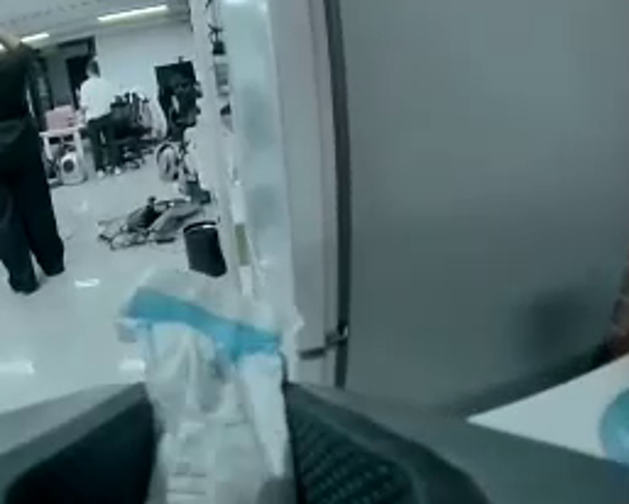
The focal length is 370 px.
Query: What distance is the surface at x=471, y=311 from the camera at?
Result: 440 millimetres.
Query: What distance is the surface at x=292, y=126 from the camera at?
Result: 286 millimetres.
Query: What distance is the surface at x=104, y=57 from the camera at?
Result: 3307 millimetres.
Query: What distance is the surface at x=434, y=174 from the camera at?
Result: 350 millimetres.
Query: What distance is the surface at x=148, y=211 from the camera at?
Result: 2508 millimetres.
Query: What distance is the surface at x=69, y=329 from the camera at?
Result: 1481 millimetres.
